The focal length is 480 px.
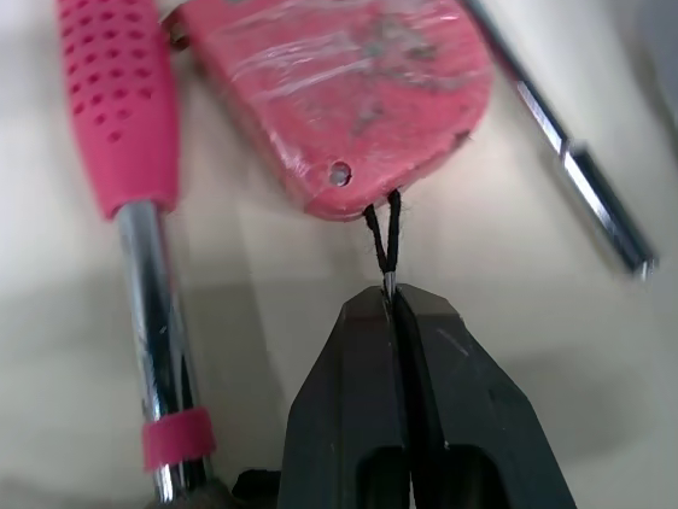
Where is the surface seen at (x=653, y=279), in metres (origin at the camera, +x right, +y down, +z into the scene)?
(0.072, 0.006, 0.107)

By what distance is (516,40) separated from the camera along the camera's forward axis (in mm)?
122

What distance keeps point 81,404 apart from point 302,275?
0.158 ft

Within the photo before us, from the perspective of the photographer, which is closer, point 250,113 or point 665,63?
point 250,113

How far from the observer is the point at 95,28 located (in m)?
0.10

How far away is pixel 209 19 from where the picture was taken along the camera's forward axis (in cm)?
10.0

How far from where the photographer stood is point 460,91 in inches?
3.93

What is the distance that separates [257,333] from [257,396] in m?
0.01

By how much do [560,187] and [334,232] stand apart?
0.06 meters

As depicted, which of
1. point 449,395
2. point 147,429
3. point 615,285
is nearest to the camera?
point 449,395

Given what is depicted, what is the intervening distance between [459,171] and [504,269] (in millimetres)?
25

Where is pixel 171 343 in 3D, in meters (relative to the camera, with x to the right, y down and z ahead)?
(-0.031, 0.017, 0.090)

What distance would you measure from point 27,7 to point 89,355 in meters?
0.08

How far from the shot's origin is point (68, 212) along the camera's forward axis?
98mm

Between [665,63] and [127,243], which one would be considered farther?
[665,63]

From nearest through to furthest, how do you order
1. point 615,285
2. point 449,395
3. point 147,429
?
point 449,395 → point 147,429 → point 615,285

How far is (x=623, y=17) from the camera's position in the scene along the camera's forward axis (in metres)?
0.13

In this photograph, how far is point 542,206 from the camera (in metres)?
0.11

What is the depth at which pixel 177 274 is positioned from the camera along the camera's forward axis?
99mm

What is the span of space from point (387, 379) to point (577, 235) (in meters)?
0.07

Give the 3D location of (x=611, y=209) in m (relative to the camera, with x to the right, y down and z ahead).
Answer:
(0.063, -0.010, 0.108)

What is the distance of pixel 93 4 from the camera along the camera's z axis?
0.11m

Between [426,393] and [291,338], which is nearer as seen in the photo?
[426,393]
